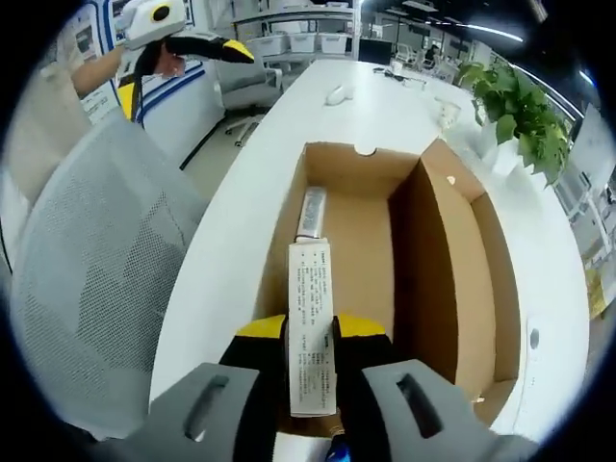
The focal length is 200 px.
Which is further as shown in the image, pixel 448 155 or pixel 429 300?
pixel 448 155

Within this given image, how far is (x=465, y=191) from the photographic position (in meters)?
0.25

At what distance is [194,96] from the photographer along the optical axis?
1.40 m

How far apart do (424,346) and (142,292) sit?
34.9 cm

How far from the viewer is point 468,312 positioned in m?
0.13

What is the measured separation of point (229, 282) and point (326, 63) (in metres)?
1.37

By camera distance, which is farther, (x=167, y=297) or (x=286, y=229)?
(x=167, y=297)

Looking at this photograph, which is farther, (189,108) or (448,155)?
(189,108)

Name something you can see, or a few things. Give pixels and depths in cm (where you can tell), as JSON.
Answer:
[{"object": "small silvery packet", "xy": [312, 212], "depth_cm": 25.0}, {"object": "grey mesh chair", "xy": [86, 289]}, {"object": "white flat packet", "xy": [310, 298], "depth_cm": 11.7}]

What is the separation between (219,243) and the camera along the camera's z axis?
0.874 feet

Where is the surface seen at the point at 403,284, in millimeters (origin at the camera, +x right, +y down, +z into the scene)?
(114, 68, 218)

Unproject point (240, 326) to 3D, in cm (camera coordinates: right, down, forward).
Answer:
(-7.8, 11.3, 20.3)

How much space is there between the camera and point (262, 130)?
435 millimetres

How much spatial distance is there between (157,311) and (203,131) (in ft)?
6.73

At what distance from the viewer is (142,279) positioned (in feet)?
0.69

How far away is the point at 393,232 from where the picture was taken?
0.27 m

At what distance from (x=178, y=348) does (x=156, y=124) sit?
166.0cm

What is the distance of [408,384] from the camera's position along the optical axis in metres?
0.05
